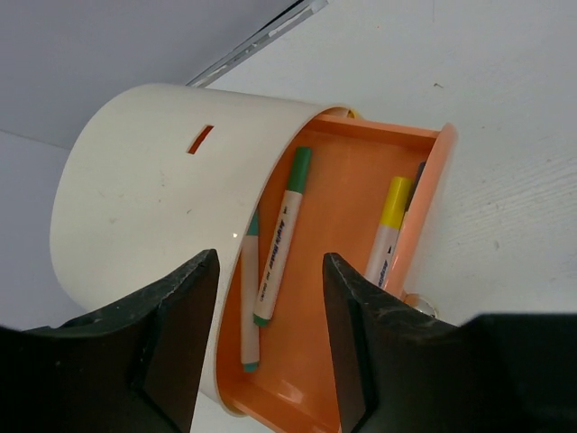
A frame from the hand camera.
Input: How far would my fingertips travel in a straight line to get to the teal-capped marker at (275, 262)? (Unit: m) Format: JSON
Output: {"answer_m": 0.089}
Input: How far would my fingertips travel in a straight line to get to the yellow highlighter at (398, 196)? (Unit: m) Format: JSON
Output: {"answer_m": 0.098}
